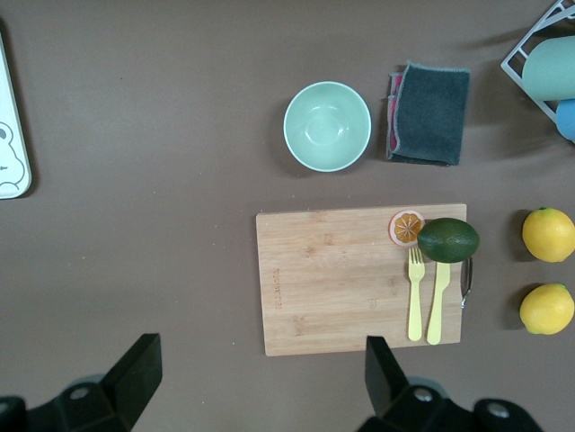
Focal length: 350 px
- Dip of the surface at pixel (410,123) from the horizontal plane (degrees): 17
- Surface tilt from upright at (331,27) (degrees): 90
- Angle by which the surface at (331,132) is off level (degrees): 7
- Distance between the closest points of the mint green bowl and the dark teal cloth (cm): 3.2
